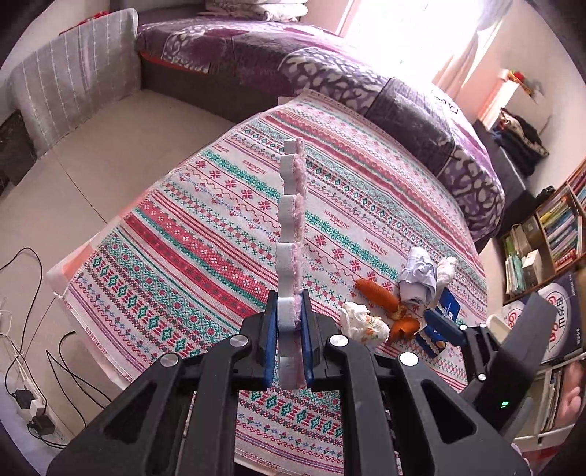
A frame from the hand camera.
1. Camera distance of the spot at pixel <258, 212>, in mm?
285
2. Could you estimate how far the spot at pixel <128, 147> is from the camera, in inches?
24.3
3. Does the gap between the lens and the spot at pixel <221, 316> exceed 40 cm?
No.
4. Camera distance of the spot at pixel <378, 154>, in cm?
41.8
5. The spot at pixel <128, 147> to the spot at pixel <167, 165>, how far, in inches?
8.4
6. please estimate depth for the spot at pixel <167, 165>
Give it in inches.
24.7
